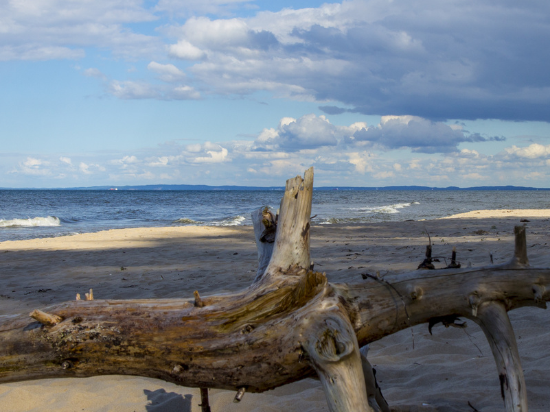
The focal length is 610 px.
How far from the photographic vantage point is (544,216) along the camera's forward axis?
20524mm

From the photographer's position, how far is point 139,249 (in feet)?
46.2

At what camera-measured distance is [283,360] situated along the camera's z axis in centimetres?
309

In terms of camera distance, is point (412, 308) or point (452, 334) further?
point (452, 334)

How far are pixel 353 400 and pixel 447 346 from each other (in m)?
2.57

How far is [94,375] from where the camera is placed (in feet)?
10.8

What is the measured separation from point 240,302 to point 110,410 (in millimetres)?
1851

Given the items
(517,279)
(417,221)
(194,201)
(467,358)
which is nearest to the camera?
(517,279)

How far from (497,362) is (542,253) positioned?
6.86 metres

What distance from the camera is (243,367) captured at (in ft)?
10.3

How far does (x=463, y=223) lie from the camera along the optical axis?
62.0 ft

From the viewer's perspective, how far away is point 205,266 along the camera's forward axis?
10.6 m

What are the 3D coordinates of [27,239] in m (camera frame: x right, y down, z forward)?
(-6.85, 0.93, 18.30)

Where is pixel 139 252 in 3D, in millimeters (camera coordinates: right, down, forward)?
(-2795, 970, 13384)

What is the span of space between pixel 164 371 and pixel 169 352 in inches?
4.9

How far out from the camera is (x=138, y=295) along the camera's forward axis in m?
7.98

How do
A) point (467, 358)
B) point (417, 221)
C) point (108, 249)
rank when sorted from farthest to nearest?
point (417, 221) → point (108, 249) → point (467, 358)

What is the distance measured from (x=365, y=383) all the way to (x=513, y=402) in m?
0.81

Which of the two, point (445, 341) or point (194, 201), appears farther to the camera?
point (194, 201)

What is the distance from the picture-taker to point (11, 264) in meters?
11.8

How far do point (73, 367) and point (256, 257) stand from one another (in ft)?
27.5

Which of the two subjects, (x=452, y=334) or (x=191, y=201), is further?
(x=191, y=201)

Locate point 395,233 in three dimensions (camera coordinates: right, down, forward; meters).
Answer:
(3.20, 0.73, 16.02)
